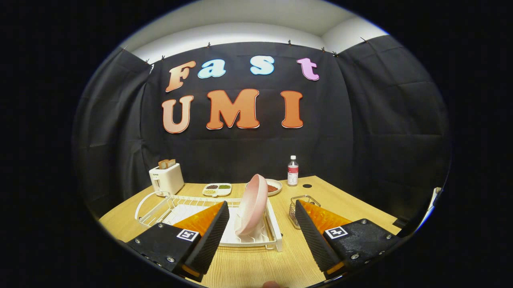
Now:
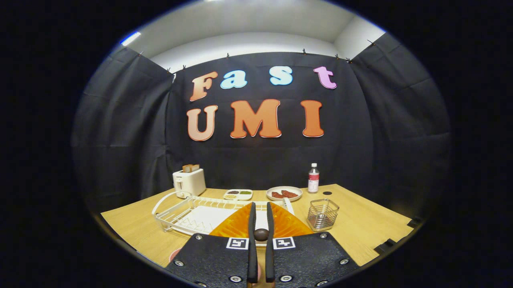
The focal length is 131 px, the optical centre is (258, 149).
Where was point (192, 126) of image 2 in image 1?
[168, 117]
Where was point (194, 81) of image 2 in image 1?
[171, 70]
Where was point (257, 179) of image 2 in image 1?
[235, 172]
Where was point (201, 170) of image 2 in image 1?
[177, 165]
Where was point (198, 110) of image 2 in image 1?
[174, 101]
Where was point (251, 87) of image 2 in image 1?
[229, 77]
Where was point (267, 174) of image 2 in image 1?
[245, 167]
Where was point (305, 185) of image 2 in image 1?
[284, 178]
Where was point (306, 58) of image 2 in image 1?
[291, 49]
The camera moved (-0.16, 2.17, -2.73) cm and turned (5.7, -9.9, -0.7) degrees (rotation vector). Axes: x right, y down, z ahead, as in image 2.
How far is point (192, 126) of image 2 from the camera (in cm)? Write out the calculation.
Match in image 1: (168, 117)
Lens distortion: too large to triangulate
Depth ≈ 87.4 cm
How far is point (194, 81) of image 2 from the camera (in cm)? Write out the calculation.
Match in image 1: (171, 70)
Lens distortion: too large to triangulate
Depth ≈ 88.6 cm
